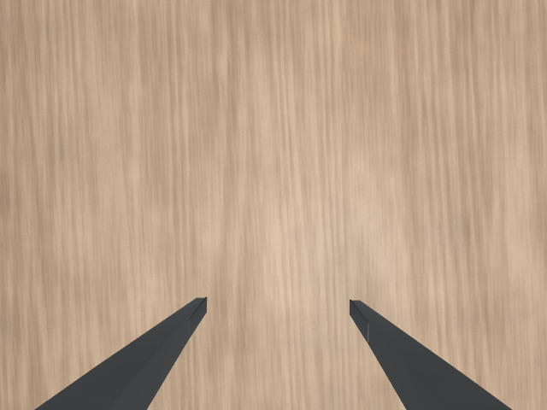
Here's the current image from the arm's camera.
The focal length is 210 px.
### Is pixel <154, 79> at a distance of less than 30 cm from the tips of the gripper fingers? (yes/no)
yes

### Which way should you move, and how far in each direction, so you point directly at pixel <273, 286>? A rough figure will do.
left by 0 cm, up by 1 cm

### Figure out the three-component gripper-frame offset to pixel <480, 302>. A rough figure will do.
right by 13 cm, up by 0 cm, forward by 1 cm

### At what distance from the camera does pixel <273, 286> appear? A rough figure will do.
14 cm

